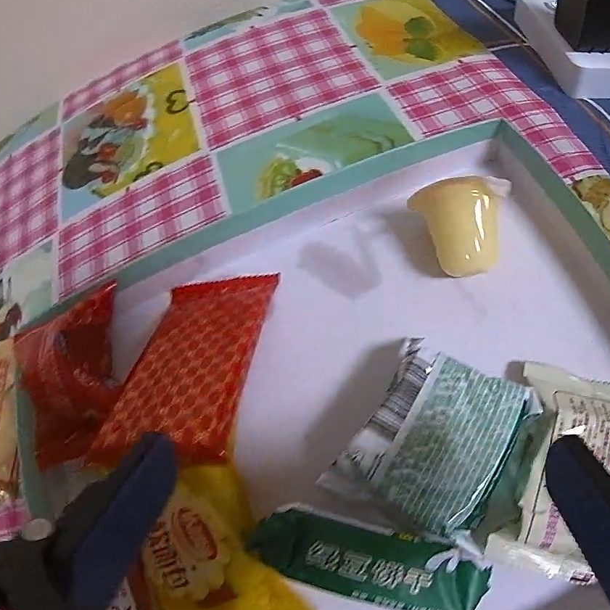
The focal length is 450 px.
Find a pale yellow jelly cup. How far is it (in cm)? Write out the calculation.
Pixel: (459, 210)
Endpoints: (445, 271), (461, 177)
Apparent span = √((461 - 445)² + (271 - 177)²) = 95 px
Real span ≈ 4.3 cm
Depth = focal length · real span / apparent span = 450 · 4.3 / 95 = 20.4 cm
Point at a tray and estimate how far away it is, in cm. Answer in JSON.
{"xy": [363, 282], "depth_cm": 21.2}
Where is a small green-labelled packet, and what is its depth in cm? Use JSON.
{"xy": [355, 561], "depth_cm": 11.9}
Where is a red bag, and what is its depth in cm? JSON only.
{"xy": [186, 384], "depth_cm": 15.4}
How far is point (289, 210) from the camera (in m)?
0.215
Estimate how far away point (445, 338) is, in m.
0.195
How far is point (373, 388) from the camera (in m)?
0.189
